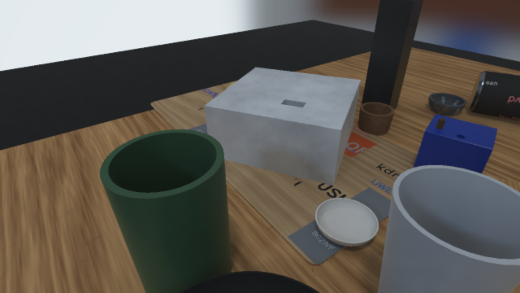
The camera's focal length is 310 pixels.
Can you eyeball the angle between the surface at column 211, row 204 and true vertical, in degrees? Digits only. 1
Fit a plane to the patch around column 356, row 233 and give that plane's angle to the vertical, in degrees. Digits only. 90
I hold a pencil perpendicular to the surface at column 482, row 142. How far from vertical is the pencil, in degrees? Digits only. 1
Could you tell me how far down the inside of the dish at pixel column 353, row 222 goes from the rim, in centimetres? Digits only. 1
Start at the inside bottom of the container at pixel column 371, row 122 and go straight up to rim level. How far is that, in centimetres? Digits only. 3
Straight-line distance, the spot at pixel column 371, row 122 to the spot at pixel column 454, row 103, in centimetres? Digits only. 19
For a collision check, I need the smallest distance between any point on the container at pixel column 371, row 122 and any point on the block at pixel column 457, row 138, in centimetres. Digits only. 6
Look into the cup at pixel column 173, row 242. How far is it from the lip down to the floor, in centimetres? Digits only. 11
